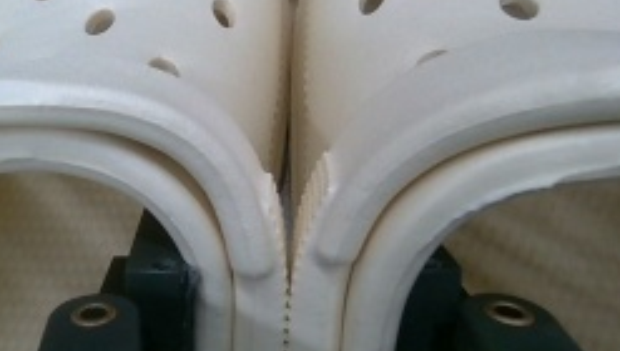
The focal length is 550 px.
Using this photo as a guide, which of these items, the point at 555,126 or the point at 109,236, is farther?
the point at 109,236

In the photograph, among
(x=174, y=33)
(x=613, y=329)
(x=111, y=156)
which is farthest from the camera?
(x=613, y=329)

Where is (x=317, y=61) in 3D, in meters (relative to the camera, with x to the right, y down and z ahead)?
(0.001, -0.020, 0.100)

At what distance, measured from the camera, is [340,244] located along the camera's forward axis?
7.2cm

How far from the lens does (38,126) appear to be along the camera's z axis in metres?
0.070

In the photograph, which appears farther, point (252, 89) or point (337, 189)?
point (252, 89)

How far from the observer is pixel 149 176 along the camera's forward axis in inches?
2.80

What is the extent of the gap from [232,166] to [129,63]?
2.3 cm

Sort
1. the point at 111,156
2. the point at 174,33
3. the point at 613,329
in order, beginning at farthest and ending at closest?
the point at 613,329
the point at 174,33
the point at 111,156

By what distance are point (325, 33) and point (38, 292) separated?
11.7 centimetres

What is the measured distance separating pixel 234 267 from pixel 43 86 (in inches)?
1.41

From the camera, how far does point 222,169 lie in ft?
0.235

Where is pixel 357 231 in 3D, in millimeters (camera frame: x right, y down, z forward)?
(6, 7, 72)

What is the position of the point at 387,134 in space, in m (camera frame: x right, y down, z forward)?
(0.009, -0.005, 0.071)

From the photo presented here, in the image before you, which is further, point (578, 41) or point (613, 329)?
point (613, 329)

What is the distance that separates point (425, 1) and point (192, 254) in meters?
0.055

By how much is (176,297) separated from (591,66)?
5.8 centimetres

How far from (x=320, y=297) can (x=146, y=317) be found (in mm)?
24

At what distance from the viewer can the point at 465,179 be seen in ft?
0.226

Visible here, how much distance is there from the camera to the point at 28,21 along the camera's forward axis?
0.288ft

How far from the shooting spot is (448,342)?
0.254 feet

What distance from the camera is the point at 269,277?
0.075 metres

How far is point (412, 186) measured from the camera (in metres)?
0.071
